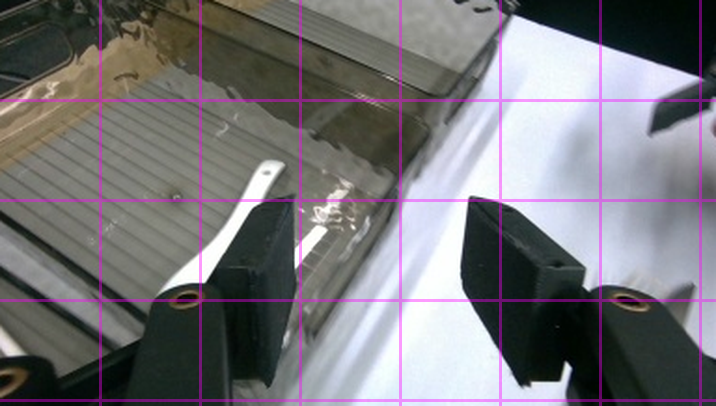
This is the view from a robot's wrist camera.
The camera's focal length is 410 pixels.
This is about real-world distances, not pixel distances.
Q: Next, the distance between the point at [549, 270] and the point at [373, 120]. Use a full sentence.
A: The straight-line distance between the point at [549, 270] and the point at [373, 120] is 17.5 cm.
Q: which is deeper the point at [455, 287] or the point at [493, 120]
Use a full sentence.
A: Measured from the camera, the farther of the point at [455, 287] and the point at [493, 120] is the point at [493, 120].
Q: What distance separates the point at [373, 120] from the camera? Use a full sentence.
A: From the viewpoint of this photo, the point at [373, 120] is 23.3 cm away.
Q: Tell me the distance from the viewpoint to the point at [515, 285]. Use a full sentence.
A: The depth of the point at [515, 285] is 7.8 cm.
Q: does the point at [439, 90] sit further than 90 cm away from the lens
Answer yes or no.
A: no
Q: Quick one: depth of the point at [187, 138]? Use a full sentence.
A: The z-distance from the camera to the point at [187, 138] is 28.9 cm.
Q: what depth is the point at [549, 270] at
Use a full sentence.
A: The point at [549, 270] sits 7.0 cm from the camera.
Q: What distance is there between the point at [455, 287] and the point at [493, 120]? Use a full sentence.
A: As the crow flies, the point at [455, 287] to the point at [493, 120] is 16.3 cm.
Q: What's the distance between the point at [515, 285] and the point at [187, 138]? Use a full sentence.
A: Between the point at [515, 285] and the point at [187, 138], the distance is 26.8 cm.
